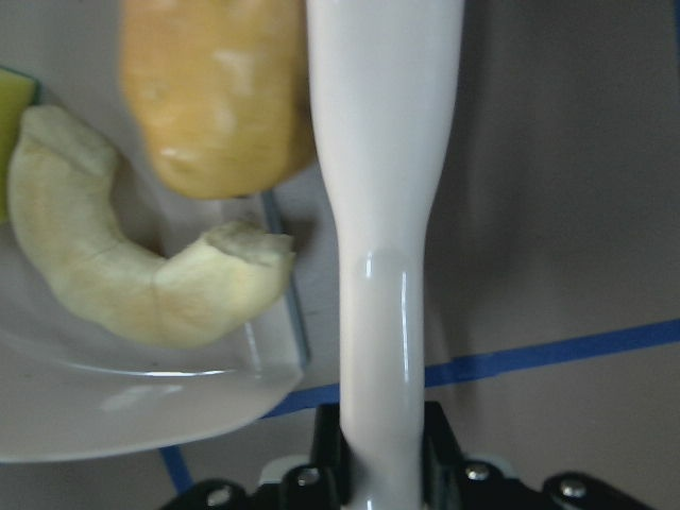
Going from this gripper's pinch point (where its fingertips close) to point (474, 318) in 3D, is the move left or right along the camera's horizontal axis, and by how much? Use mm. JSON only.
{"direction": "right", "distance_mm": 41}

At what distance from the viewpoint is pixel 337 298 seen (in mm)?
202

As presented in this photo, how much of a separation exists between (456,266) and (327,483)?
106mm

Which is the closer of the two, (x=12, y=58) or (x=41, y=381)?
(x=12, y=58)

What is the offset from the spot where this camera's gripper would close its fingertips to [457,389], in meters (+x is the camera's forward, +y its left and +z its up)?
(0.048, -0.037, 0.002)

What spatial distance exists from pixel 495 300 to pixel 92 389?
0.599 feet

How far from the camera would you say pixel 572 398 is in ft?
0.67

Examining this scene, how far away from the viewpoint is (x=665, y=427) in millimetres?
205

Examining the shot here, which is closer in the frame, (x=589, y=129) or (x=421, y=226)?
(x=421, y=226)

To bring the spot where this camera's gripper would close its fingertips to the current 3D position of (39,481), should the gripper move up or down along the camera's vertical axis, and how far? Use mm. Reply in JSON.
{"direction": "down", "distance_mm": 55}

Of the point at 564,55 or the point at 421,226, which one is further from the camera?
the point at 564,55

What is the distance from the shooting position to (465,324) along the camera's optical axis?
0.20 m

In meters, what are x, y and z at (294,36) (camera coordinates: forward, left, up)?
(0.135, 0.013, 0.060)

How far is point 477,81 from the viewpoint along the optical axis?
17.2 cm

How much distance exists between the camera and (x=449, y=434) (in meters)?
0.14

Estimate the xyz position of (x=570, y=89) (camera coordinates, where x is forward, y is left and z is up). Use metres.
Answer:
(0.171, -0.079, 0.058)

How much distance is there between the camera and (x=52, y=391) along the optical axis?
0.23m

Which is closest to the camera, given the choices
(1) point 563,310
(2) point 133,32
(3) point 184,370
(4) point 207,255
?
(2) point 133,32

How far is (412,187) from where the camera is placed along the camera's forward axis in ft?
0.41

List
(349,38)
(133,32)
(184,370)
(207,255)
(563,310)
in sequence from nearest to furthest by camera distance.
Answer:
(349,38), (133,32), (207,255), (563,310), (184,370)

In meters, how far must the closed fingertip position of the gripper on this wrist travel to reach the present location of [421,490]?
0.03

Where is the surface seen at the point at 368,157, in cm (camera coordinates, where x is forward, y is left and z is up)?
(12.2, -0.7, 2.4)

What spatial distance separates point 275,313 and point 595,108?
142mm

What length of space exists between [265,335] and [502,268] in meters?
0.10

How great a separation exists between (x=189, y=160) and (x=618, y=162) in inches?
5.83

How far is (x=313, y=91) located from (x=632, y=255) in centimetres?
13.7

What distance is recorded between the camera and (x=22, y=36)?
18.3 centimetres
